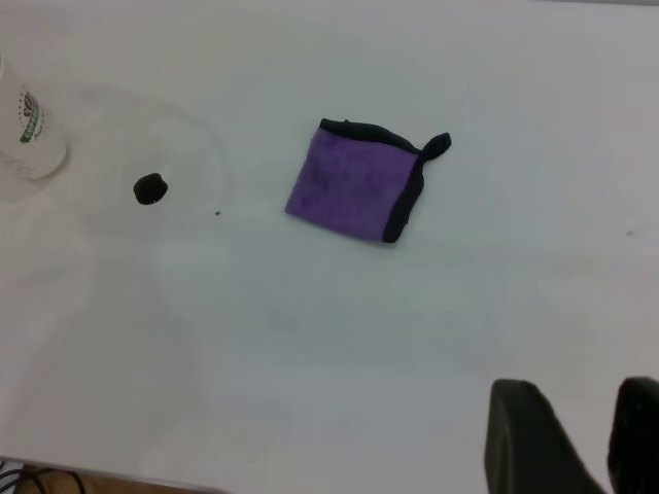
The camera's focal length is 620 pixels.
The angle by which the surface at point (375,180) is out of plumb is 89°.
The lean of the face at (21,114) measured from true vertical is 1°.
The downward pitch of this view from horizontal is 58°.
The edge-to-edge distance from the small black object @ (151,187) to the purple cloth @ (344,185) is 120 mm.
